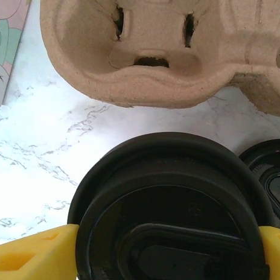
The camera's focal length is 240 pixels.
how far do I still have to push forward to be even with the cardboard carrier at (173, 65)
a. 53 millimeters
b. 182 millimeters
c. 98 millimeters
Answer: c.
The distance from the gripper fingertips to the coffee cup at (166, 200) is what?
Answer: 20 millimeters.
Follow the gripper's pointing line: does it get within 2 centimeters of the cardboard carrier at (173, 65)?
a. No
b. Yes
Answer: a.
